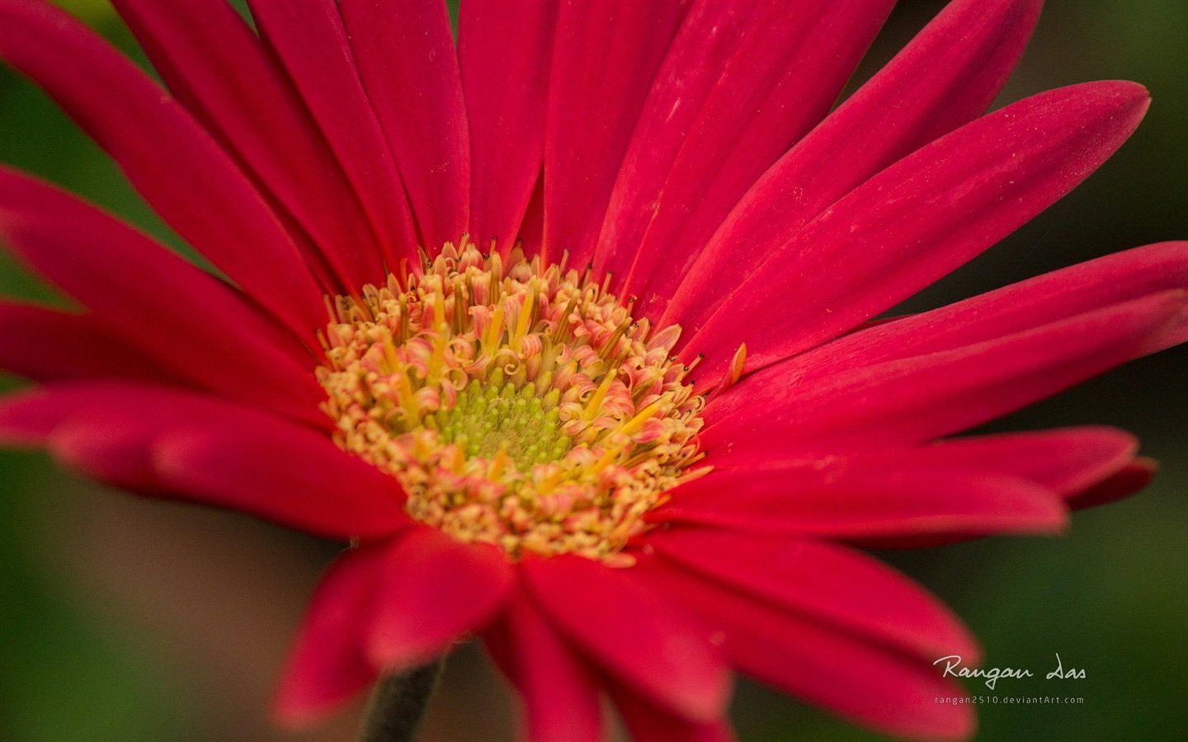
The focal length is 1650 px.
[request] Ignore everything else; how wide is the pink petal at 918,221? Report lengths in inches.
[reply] 0.3
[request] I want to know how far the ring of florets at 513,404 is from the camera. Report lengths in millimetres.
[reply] 112
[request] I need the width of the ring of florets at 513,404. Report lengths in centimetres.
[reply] 2.6
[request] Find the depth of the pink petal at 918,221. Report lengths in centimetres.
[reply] 10.4
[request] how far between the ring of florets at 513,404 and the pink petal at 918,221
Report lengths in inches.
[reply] 1.2
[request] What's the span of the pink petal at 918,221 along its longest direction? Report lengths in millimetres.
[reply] 33
